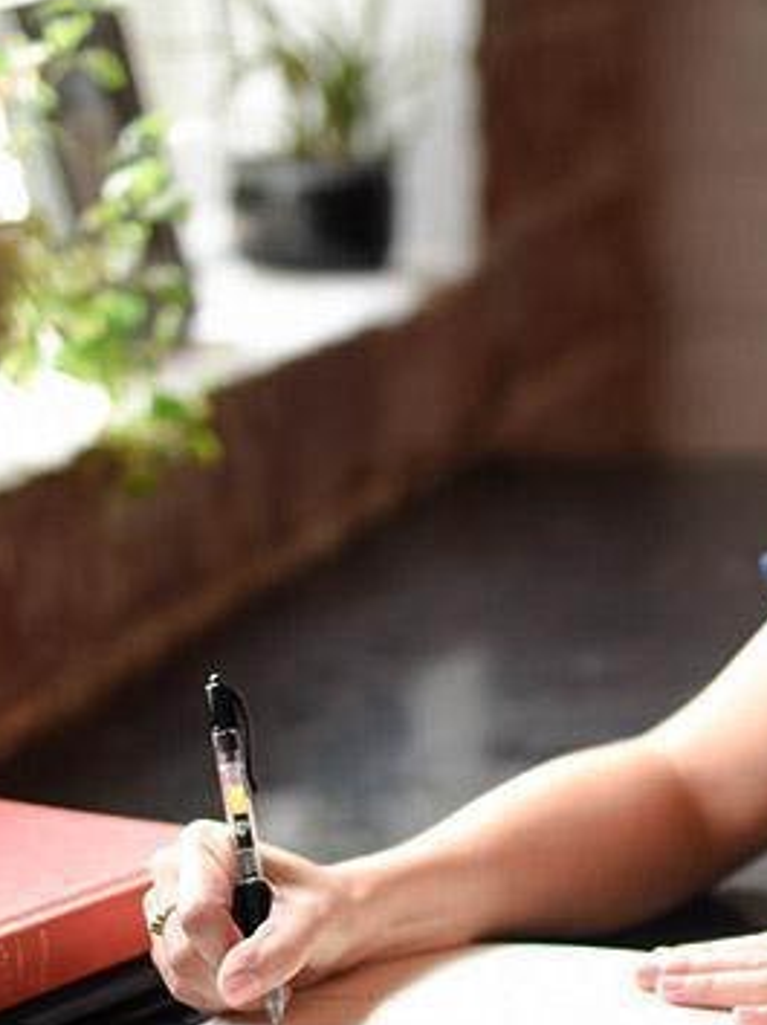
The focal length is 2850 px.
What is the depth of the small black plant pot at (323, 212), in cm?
288.9
